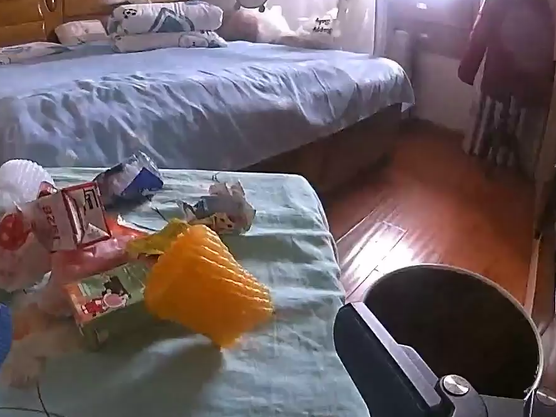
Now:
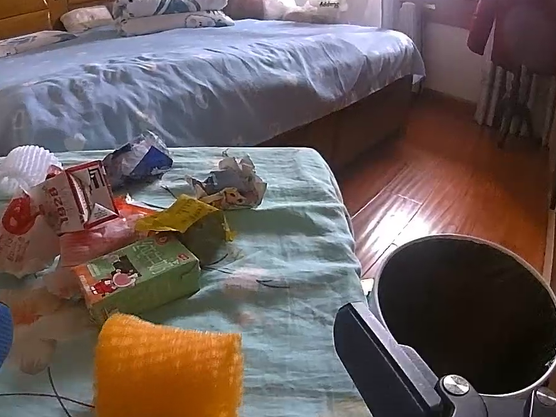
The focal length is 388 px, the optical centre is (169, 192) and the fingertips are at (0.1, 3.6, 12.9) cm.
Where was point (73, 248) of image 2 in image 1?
[64, 266]
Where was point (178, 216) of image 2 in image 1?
[169, 240]
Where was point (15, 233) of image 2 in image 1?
[7, 248]
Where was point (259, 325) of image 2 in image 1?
[246, 348]
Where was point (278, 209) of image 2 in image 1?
[266, 236]
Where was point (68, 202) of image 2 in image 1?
[61, 221]
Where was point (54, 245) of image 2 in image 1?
[45, 262]
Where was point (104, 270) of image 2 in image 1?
[94, 290]
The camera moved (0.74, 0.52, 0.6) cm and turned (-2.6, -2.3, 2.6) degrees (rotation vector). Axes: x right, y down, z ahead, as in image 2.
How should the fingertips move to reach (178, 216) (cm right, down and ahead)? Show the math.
Same point in image 1: (169, 240)
Lens distortion: small
Corrected for the turn = (169, 240) rotated by (2.6, 2.3, -2.6) degrees = (186, 222)
Disparity in x = 186 - 178 = 8 px, too small to triangulate
Estimated depth ≈ 31.0 cm
Right of the camera = (x - centre x) · depth / focal length = (178 - 169) · 31.0 / 388 = 0.7 cm
Down from the camera = (y - centre y) · depth / focal length = (216 - 192) · 31.0 / 388 = 1.9 cm
From the fingertips = (right, down, depth) - fingertips = (0.7, 1.9, 31.0) - (0.1, 3.6, 12.9) = (0.6, -1.7, 18.1) cm
Would the fingertips close on that exact spot? no
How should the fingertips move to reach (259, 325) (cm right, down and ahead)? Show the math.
Same point in image 1: (246, 348)
Lens distortion: too large to triangulate
Estimated depth ≈ 25.5 cm
Right of the camera ≈ 6.3 cm
Down from the camera ≈ 9.3 cm
From the fingertips = (right, down, depth) - fingertips = (6.3, 9.3, 25.5) - (0.1, 3.6, 12.9) = (6.2, 5.7, 12.6) cm
Would the fingertips close on that exact spot? no
